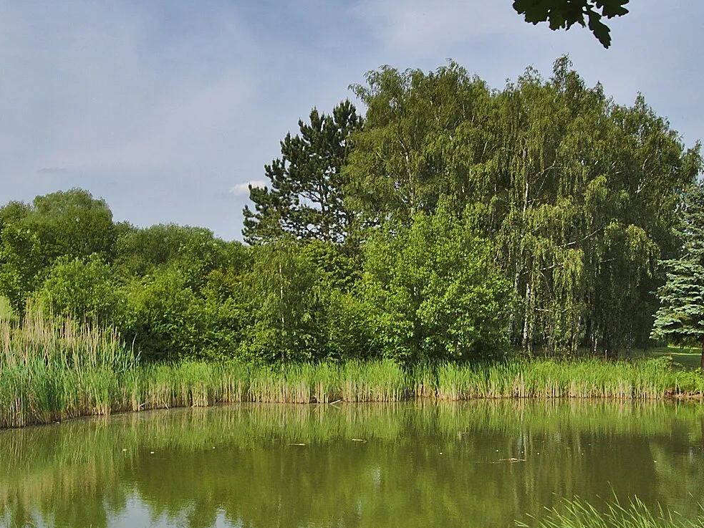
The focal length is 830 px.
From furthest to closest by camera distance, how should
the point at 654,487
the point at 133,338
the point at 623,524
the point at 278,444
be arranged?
the point at 133,338
the point at 278,444
the point at 654,487
the point at 623,524

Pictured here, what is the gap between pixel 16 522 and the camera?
26.2 ft

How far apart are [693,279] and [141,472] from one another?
64.0 feet

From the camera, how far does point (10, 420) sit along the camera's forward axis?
13.8 meters

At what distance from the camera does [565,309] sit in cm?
2451

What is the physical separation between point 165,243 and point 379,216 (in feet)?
110

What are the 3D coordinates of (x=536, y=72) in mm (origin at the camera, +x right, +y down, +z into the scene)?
(5505, -5884, 26963)

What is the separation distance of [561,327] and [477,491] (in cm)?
1496

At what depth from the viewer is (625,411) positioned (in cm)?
1908

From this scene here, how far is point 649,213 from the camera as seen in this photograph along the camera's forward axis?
90.0 ft

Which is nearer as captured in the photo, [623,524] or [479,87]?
[623,524]

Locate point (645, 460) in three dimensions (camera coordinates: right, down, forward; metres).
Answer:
(4.24, 2.90, 13.18)

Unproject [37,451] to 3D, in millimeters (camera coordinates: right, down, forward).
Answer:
(-4748, 2857, 11958)

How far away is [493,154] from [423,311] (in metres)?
6.79

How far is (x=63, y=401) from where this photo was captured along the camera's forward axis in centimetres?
1506

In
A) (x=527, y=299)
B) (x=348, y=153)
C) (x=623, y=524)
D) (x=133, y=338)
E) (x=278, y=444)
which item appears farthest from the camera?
(x=348, y=153)

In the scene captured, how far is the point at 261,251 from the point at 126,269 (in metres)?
13.3

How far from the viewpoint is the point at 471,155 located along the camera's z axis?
25.3 metres

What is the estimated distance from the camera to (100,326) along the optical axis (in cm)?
1882

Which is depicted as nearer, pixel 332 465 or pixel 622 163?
pixel 332 465

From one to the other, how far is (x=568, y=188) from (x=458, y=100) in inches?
178

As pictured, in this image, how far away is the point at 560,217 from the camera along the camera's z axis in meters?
24.0

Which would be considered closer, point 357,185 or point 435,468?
point 435,468
